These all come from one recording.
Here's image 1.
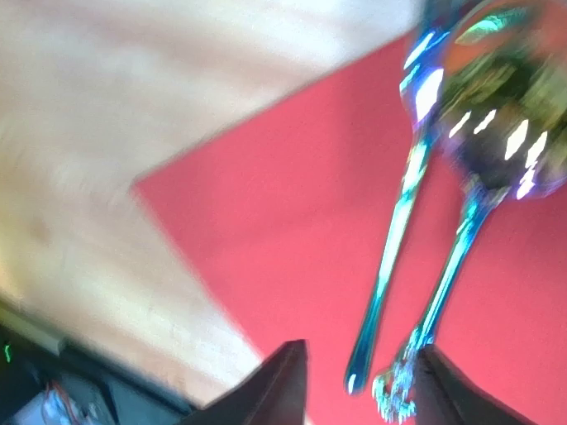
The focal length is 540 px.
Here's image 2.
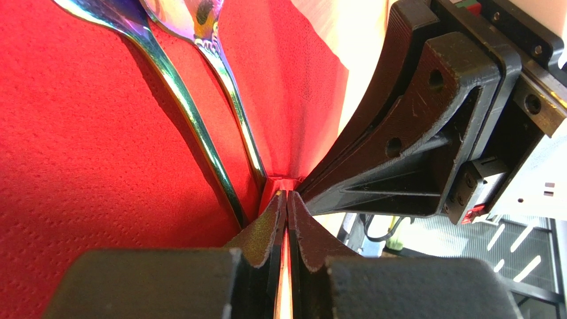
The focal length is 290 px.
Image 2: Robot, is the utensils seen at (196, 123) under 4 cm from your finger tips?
No.
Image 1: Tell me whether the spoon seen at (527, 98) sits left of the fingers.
No.
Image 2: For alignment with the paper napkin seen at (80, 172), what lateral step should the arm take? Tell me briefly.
About 5.0 cm left.
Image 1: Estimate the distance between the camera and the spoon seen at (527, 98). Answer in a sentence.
The camera is 11.5 cm from the spoon seen at (527, 98).
